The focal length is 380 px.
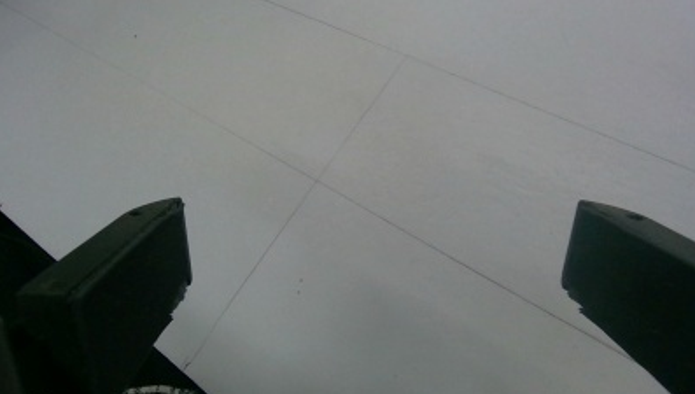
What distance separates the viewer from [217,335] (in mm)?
177

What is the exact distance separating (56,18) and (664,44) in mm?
393

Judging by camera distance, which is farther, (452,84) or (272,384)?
(452,84)

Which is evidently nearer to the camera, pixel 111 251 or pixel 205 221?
pixel 111 251

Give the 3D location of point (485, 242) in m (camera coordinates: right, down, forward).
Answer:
(0.064, 0.021, 0.178)

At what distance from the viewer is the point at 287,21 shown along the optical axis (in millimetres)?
244

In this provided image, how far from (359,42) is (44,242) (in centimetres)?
21.3

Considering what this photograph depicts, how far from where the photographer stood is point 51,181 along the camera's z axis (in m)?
0.22

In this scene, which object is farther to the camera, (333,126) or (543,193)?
(333,126)

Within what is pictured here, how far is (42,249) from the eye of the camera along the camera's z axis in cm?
20.6

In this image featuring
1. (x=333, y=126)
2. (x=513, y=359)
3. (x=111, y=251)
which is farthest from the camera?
(x=333, y=126)

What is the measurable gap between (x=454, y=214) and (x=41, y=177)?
238mm

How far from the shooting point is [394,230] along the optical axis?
185 mm

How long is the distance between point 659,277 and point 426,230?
0.12 m

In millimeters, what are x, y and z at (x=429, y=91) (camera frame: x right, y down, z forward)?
(46, -58, 212)

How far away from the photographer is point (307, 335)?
0.566ft

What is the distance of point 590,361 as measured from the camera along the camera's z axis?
0.513 feet

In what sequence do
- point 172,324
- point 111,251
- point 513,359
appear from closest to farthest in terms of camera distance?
point 111,251
point 513,359
point 172,324

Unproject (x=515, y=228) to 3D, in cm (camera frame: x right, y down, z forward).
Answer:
(7.8, 1.5, 17.9)

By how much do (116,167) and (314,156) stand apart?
0.12 meters

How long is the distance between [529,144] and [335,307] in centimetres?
12.6

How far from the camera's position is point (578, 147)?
189mm

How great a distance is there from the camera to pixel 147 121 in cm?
22.8
